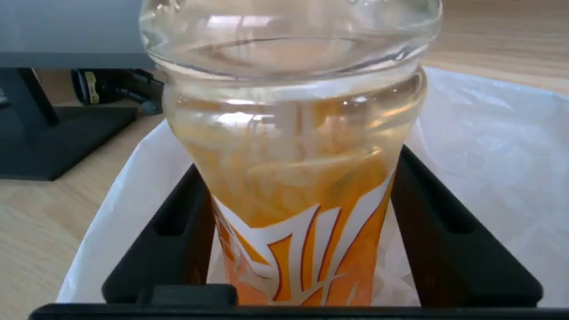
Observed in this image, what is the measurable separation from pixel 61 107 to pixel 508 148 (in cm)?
57.2

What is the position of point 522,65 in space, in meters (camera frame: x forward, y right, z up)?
(0.290, 0.242, 0.098)

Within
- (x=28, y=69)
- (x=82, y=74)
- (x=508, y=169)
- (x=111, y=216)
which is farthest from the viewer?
(x=82, y=74)

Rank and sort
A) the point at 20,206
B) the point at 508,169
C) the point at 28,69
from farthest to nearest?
the point at 28,69 > the point at 20,206 > the point at 508,169

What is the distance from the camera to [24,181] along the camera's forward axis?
32.0 cm

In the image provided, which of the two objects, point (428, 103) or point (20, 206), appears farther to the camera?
point (20, 206)

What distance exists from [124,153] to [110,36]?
13.6 centimetres

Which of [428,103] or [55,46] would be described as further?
[55,46]

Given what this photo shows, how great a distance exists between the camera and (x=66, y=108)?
0.457 m

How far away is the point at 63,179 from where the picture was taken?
0.320 metres

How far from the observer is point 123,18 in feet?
0.952

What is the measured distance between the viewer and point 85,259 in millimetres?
98

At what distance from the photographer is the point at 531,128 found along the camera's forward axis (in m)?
0.120

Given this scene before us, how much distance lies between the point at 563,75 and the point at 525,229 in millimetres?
236

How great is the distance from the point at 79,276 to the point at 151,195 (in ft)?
0.134

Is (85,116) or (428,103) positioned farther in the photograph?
(85,116)

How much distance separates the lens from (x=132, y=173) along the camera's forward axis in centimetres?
12.1

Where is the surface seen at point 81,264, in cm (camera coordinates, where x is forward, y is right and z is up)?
(9.6, -6.7, -3.4)

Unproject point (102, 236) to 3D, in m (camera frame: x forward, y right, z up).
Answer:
(0.106, -0.065, -0.027)

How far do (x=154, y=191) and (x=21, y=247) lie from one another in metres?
0.201

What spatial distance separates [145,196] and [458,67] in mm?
336

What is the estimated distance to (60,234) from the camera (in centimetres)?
25.0

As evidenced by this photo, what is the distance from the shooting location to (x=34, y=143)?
14.60 inches
